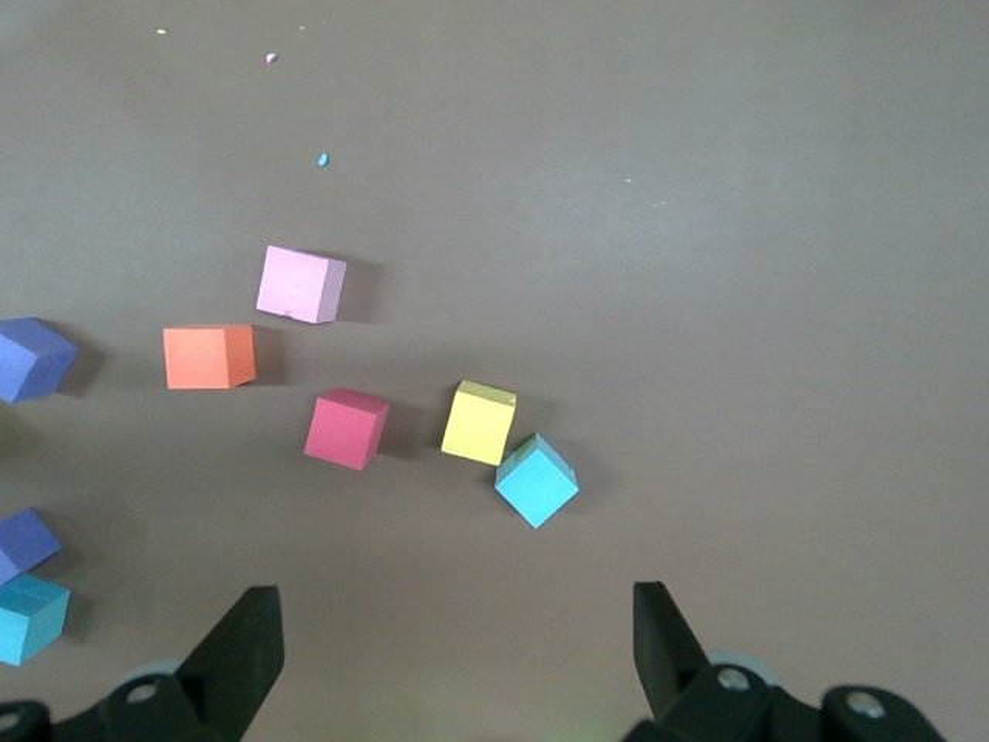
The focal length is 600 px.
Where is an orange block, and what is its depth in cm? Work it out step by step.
Location: (207, 356)
Opposite edges: (207, 325), (211, 386)
Apparent size = √((211 − 207)² + (386 − 325)²) = 61 px
Actual size ≈ 6.0 cm
Distance = focal length × actual size / apparent size = 600 × 6.0 / 61 = 59.0 cm
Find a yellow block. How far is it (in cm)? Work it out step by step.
Location: (482, 413)
Opposite edges: (470, 457), (488, 387)
Apparent size = √((488 − 470)² + (457 − 387)²) = 72 px
Actual size ≈ 7.1 cm
Distance = focal length × actual size / apparent size = 600 × 7.1 / 72 = 59.2 cm
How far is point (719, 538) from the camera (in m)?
0.639
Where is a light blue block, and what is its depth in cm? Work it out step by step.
Location: (33, 603)
Opposite edges: (35, 578), (35, 654)
Apparent size = 654 − 578 = 76 px
Actual size ≈ 8.1 cm
Distance = focal length × actual size / apparent size = 600 × 8.1 / 76 = 63.9 cm
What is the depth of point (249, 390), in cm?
64.3
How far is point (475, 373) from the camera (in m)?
0.626
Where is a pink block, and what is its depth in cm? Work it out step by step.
Location: (300, 282)
Opposite edges: (261, 278), (339, 293)
Apparent size = √((339 − 261)² + (293 − 278)²) = 79 px
Actual size ≈ 7.3 cm
Distance = focal length × actual size / apparent size = 600 × 7.3 / 79 = 55.4 cm
